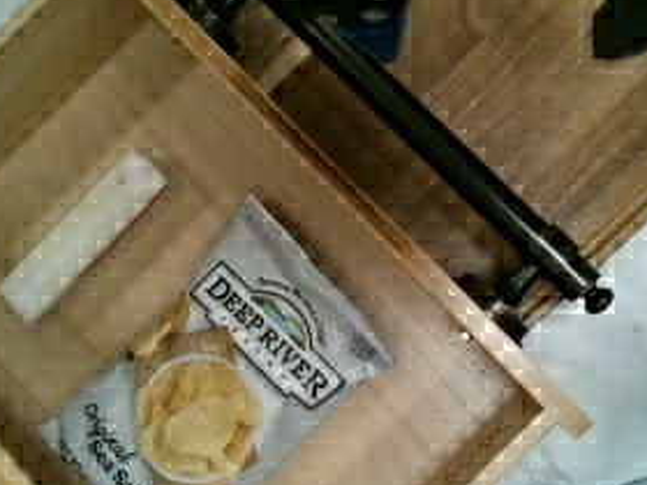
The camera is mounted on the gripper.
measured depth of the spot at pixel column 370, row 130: 45.0 cm
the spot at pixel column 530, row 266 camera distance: 36.1 cm
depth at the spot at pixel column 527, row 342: 44.1 cm
